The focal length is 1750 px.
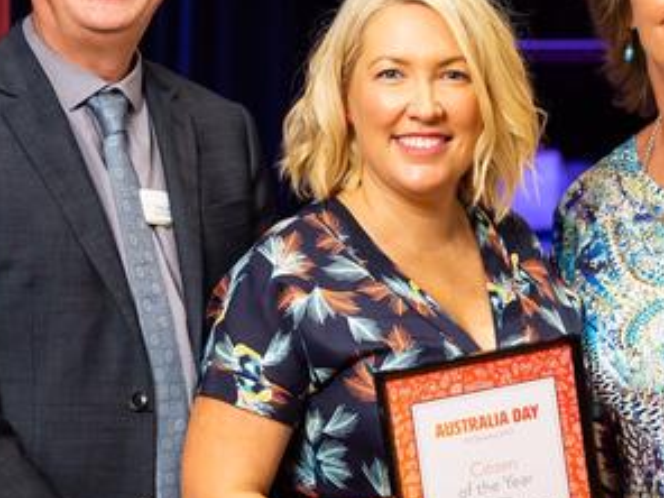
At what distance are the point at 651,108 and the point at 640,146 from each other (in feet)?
0.51

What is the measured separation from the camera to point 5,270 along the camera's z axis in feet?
6.45

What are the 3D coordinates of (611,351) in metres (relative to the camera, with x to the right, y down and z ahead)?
(0.35, 0.13, 2.18)

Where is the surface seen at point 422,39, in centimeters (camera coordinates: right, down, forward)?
(10, -24, 196)

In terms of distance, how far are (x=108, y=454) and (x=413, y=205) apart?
0.45 metres

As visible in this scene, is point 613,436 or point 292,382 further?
point 613,436

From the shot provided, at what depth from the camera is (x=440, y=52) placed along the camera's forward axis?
1.96 metres

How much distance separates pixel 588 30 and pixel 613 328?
3.66m

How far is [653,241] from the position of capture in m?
2.20

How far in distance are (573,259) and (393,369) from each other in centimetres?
56

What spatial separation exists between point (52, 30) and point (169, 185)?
9.0 inches

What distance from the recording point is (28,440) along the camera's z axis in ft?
6.53

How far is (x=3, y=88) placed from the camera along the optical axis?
2030 millimetres

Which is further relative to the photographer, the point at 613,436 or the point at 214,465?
the point at 613,436

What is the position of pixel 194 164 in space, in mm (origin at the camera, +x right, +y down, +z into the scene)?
(-169, -104, 2170)

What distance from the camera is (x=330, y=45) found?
79.4 inches

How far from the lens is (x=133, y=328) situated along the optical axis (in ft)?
6.64

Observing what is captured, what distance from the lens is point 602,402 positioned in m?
2.20

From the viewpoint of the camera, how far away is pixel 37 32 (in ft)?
6.94

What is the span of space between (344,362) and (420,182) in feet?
0.75
